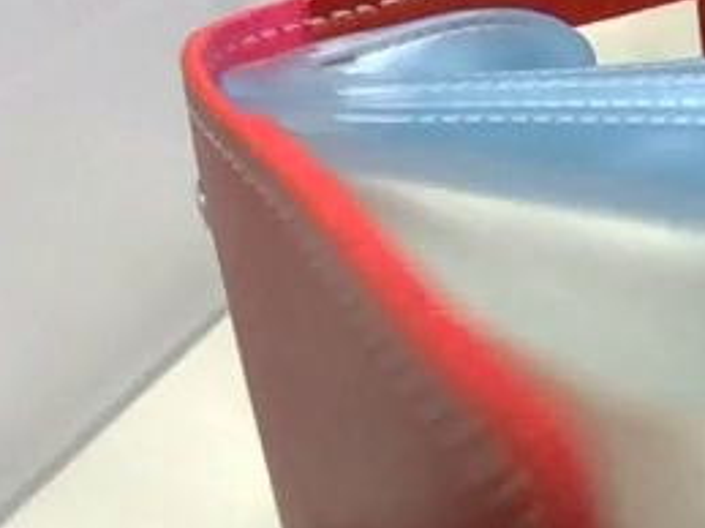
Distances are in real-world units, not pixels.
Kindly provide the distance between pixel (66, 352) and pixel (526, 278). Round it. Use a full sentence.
Taking depth into account, pixel (66, 352) and pixel (526, 278) are 89 cm apart.
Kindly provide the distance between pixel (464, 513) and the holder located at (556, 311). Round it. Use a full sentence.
Taking depth into account, pixel (464, 513) and the holder located at (556, 311) are 2 cm apart.
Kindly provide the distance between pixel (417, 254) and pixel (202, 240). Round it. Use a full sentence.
Taking depth into account, pixel (417, 254) and pixel (202, 240) are 95 cm apart.
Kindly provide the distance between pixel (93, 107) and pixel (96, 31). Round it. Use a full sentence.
Taking depth into account, pixel (93, 107) and pixel (96, 31) are 5 cm apart.
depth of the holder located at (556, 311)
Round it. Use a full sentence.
Looking through the camera, the holder located at (556, 311) is about 8 cm away.
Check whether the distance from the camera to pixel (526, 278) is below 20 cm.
Yes
